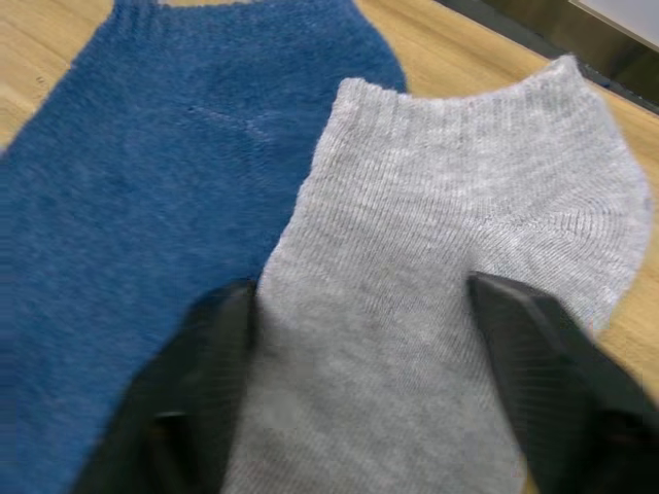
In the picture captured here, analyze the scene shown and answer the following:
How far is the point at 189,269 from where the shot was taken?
0.10m

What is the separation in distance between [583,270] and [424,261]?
4.0cm

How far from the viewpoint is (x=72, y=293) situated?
0.10m

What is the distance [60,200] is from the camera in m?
0.10

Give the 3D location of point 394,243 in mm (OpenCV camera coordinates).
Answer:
(16, 0, 98)

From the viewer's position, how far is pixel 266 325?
0.09 meters

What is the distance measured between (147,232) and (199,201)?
0.049 feet

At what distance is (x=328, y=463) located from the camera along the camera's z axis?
0.276 feet

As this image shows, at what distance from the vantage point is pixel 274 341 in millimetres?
89

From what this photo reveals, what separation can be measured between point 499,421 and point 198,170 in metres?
0.10

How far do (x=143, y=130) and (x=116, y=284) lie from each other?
4.4cm

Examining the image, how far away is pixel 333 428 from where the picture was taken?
87 millimetres

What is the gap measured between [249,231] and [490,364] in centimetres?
6.6

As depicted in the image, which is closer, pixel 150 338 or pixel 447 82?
pixel 150 338

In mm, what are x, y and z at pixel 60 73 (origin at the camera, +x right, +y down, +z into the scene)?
(-81, -52, 121)

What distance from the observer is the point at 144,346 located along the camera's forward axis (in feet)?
0.31

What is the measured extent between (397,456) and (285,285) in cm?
4.4

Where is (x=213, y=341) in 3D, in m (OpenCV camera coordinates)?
(-0.020, 0.017, 0.071)

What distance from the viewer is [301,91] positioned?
0.11m
